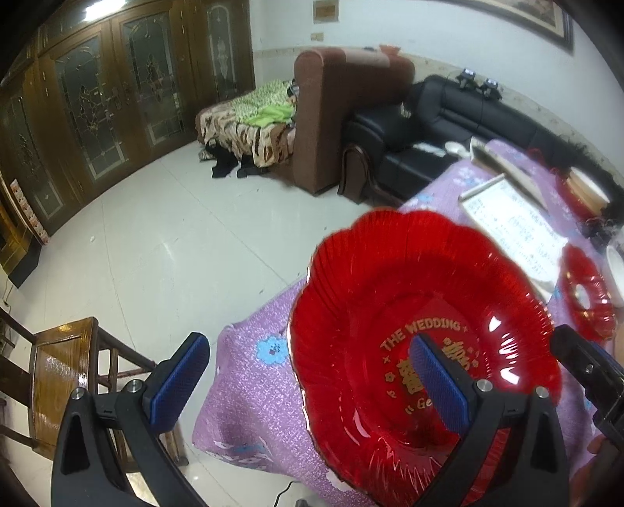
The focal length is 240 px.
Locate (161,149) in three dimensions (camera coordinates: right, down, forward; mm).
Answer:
(-1656, -1284, 2091)

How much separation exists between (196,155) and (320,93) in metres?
1.601

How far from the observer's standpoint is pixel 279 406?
4.87 inches

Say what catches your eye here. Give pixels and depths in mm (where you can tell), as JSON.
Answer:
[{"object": "large red scalloped plate", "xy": [390, 296], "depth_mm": 160}, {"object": "wooden chair", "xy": [59, 374]}]

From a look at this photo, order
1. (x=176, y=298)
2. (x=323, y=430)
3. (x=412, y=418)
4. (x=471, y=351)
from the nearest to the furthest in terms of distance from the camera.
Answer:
(x=323, y=430), (x=412, y=418), (x=471, y=351), (x=176, y=298)

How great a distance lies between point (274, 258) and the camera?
3.902 ft

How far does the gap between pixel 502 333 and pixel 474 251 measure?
0.072 meters

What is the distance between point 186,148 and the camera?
7.146 feet

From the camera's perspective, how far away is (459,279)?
16.4 cm

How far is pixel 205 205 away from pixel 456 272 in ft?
5.282

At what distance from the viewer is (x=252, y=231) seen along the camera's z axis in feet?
4.297

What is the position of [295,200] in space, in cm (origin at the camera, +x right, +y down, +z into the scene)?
(-8.7, -40.2, 147.4)

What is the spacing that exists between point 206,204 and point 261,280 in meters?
0.775

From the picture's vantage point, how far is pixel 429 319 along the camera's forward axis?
157 mm

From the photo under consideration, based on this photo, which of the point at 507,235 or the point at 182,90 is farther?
the point at 182,90

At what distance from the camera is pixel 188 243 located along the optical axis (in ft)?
4.162

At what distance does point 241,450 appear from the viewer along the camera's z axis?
196mm

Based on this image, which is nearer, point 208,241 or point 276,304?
point 276,304
